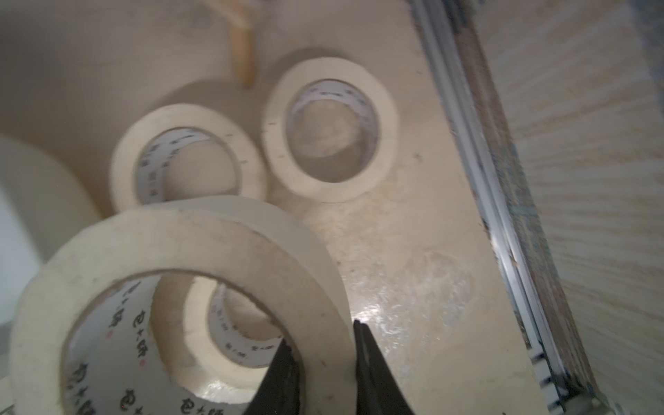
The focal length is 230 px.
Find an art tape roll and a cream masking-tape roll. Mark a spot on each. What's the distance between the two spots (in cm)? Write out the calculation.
Art tape roll: at (323, 78), depth ≈ 19.7 cm
Cream masking-tape roll: at (176, 126), depth ≈ 18.6 cm
Difference in the image plane ≈ 12.4 cm
Depth difference = 19.7 - 18.6 = 1.1 cm
Total distance = √(difference in the image plane² + depth difference²) = √(12.4² + 1.1²) = 12.4 cm
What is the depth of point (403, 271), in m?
0.24
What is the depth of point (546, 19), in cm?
19.9
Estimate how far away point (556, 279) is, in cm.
27.5
